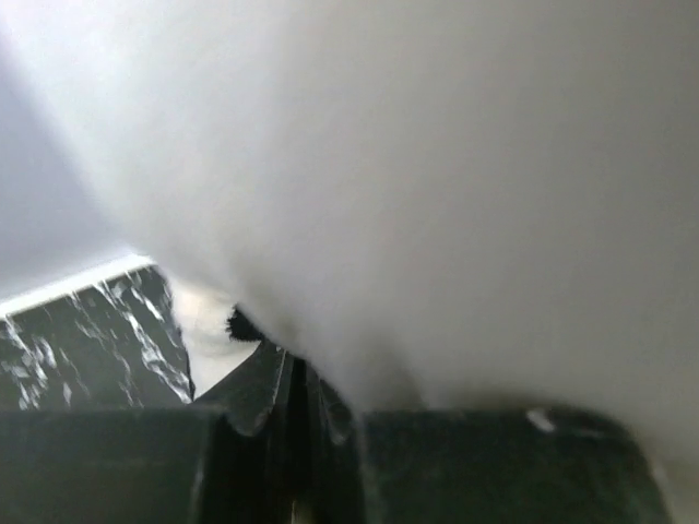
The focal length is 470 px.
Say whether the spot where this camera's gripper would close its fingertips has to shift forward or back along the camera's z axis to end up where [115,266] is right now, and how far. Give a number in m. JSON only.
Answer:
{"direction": "forward", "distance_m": 0.483}

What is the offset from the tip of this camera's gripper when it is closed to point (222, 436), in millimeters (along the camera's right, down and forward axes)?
(5, -5, -110)

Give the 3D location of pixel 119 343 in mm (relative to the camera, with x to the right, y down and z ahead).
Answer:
(-290, 103, 569)

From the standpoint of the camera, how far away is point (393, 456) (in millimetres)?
32

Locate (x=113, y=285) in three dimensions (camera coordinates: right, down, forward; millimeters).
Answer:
(-322, 32, 614)

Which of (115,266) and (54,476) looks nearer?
(54,476)

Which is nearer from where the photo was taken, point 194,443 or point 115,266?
point 194,443

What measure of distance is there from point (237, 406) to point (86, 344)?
56.8cm

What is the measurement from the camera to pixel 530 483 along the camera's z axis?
0.103 ft

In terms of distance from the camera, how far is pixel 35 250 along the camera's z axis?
1.718 ft

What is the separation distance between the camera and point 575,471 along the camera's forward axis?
0.032 m

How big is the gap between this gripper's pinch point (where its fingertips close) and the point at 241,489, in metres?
0.100

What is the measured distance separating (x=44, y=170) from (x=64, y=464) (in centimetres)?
52.4

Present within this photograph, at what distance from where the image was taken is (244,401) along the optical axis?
0.258 feet

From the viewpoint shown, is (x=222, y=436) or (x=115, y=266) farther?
(x=115, y=266)

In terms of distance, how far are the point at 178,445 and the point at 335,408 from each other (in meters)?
0.048

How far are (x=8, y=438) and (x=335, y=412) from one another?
0.167ft

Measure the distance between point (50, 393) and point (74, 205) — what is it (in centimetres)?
21.4

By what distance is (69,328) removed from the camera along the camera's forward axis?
549mm

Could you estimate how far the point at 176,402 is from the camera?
0.561m

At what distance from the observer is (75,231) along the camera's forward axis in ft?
1.806

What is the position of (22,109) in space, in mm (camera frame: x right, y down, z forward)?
(-286, -134, 386)

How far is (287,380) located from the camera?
91mm
